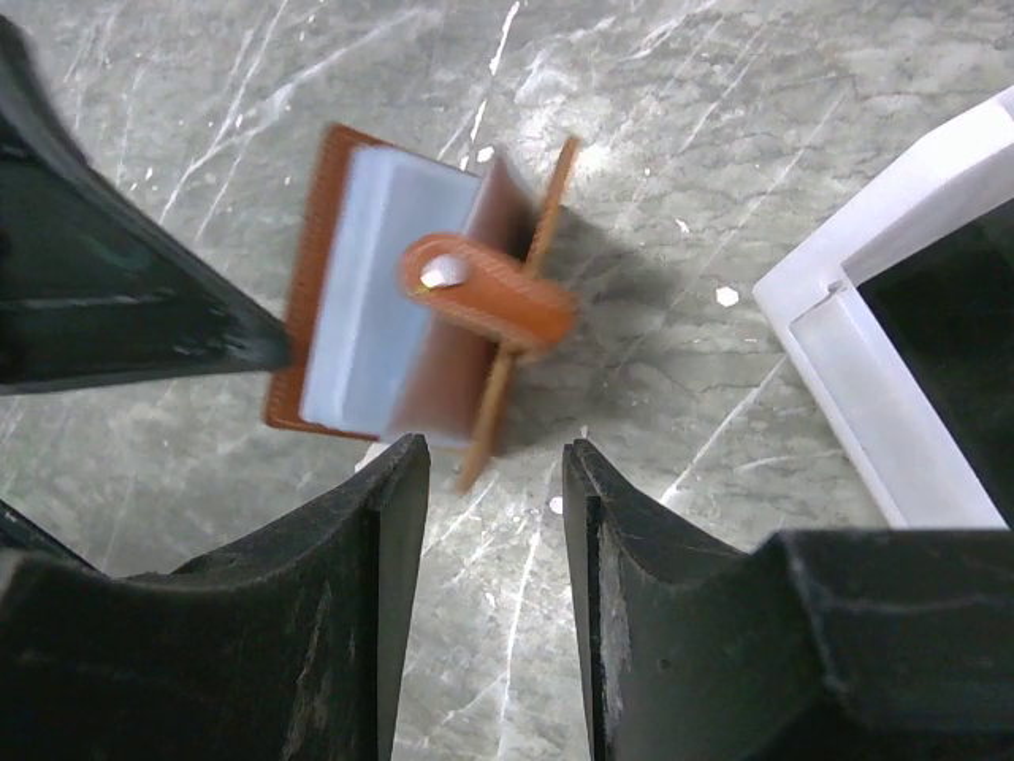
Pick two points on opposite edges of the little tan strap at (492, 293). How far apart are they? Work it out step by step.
True size ~ 4.8 cm
Edge pixels: (404, 256), (570, 327)
Size in pixels = sqrt((570 - 404)**2 + (327 - 256)**2) = 181 px
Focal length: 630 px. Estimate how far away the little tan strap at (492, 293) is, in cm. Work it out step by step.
Depth = focal length * true size / size in pixels = 630 * 4.8 / 181 = 16.7 cm
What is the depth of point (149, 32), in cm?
34.3
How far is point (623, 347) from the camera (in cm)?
22.5
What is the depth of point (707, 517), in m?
0.209
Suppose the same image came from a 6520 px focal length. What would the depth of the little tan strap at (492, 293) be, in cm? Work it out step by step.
Depth = focal length * true size / size in pixels = 6520 * 4.8 / 181 = 172.9 cm
